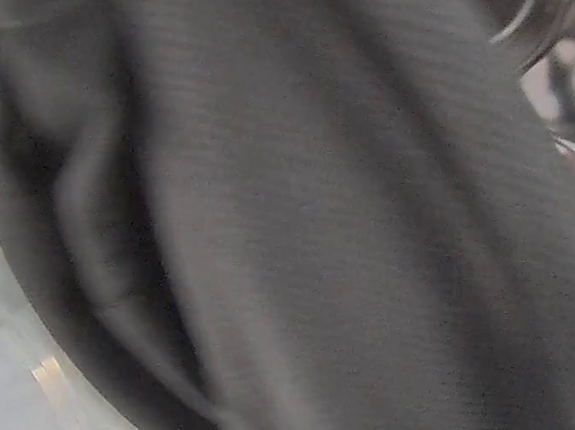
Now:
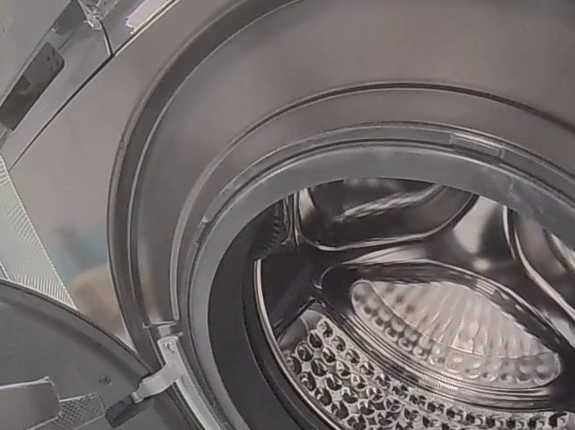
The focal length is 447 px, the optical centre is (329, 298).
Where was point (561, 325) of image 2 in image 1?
out of view
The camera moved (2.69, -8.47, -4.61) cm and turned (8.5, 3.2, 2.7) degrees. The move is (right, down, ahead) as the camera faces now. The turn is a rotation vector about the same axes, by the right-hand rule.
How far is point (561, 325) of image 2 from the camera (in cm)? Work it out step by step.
In image 1: out of view, so can't triangulate
Depth by eye ≈ 47.9 cm
